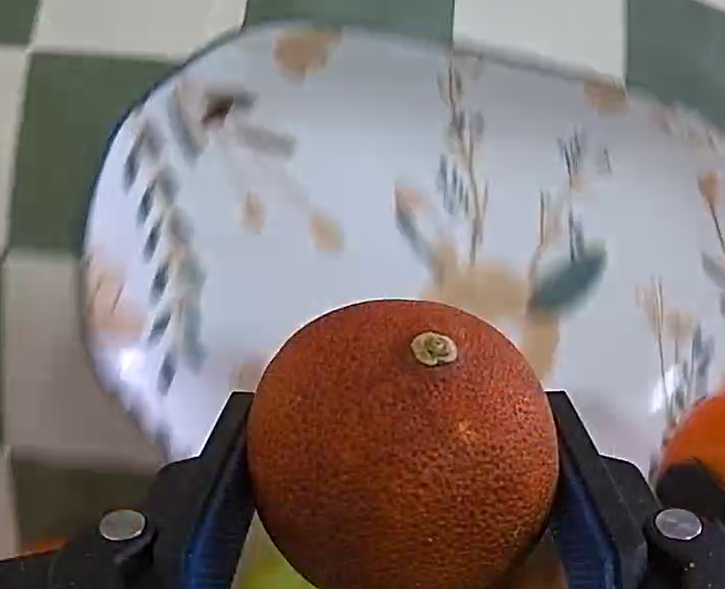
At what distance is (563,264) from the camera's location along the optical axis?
0.235 m

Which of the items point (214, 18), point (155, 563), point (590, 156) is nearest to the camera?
point (155, 563)

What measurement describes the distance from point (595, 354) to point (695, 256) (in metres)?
0.066

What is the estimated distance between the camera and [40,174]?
0.655 ft

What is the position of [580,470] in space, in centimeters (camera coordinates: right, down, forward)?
(3.5, 2.9, 9.3)

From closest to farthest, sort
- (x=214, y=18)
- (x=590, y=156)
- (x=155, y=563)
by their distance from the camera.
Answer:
(x=155, y=563) < (x=214, y=18) < (x=590, y=156)

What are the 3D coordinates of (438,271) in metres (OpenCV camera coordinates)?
(0.028, -0.008, 0.225)

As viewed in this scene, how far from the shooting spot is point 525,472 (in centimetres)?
9.2

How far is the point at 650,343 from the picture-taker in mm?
247

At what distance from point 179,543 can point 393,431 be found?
0.112ft

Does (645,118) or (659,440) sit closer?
(645,118)

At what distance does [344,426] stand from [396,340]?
0.64 inches

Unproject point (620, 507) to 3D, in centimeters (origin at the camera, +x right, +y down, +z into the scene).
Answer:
(3.7, 3.2, 8.1)

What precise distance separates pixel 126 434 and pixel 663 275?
228 millimetres

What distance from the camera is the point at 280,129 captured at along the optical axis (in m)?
0.205

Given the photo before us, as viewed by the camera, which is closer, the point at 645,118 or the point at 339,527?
the point at 339,527

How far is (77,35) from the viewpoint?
0.641ft

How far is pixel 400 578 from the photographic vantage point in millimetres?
90

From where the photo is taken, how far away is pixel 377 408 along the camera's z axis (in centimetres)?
8.9

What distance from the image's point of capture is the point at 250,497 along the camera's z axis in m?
0.103

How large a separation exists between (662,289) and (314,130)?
162 mm

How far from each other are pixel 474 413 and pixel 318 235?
0.133 metres

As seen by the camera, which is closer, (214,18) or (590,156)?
(214,18)
